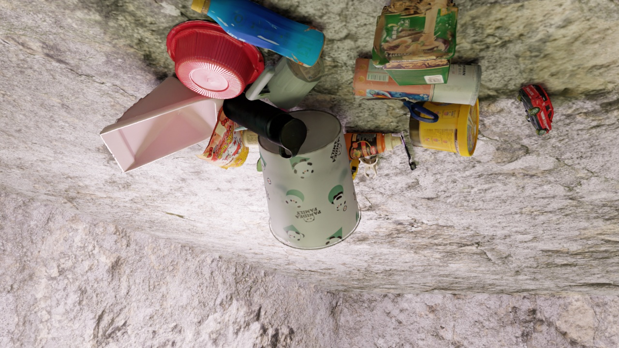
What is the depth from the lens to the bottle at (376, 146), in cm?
105.7
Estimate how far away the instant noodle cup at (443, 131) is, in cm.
87.7
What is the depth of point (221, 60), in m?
0.83
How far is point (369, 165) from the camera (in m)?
1.18
